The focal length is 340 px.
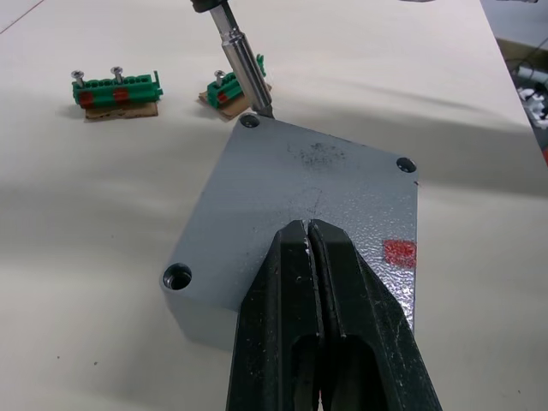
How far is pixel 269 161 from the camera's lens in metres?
0.123

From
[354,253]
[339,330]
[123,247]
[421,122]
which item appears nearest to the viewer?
[339,330]

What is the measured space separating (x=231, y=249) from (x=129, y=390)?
0.232 ft

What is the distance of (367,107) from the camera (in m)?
0.239

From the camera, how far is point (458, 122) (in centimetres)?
24.6

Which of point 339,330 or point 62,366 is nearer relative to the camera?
point 339,330

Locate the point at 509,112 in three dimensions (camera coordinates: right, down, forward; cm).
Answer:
(18.7, -7.1, 26.4)

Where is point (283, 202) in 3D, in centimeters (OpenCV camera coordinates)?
(0.3, 0.0, 11.2)

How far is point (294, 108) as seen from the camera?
0.747 feet

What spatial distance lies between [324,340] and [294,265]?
0.017 meters

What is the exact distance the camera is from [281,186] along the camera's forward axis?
0.117 meters

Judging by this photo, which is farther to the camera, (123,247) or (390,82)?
(390,82)

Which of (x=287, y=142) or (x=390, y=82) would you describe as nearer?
(x=287, y=142)

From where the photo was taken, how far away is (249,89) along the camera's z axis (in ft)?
0.429

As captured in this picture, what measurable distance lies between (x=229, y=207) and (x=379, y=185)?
5.5 centimetres

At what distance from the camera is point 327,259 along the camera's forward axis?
7.5cm

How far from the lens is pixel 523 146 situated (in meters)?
0.241

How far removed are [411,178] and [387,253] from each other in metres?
0.035

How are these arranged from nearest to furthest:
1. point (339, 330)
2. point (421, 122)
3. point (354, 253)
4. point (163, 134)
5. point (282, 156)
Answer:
point (339, 330)
point (354, 253)
point (282, 156)
point (163, 134)
point (421, 122)

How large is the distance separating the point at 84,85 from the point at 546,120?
1742 millimetres

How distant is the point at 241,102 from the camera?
218mm

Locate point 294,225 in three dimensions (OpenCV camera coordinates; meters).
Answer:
(0.006, 0.007, 0.097)

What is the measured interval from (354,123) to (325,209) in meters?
0.132
